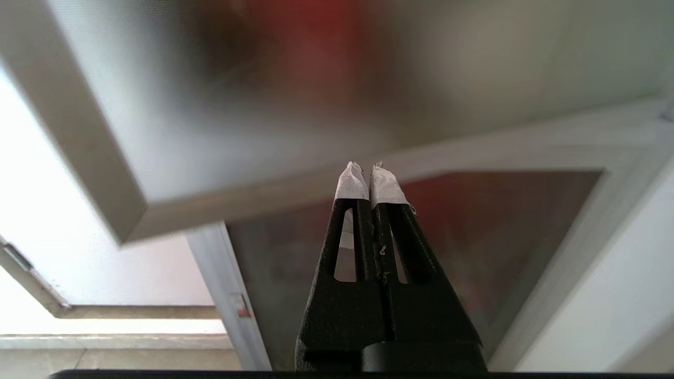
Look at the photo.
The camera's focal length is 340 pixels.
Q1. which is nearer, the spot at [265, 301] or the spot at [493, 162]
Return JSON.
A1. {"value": "spot at [493, 162]"}

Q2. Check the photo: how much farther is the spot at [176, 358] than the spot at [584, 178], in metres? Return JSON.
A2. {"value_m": 0.707}

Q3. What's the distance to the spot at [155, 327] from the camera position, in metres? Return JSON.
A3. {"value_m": 1.099}

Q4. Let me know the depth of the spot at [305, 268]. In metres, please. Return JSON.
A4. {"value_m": 0.590}

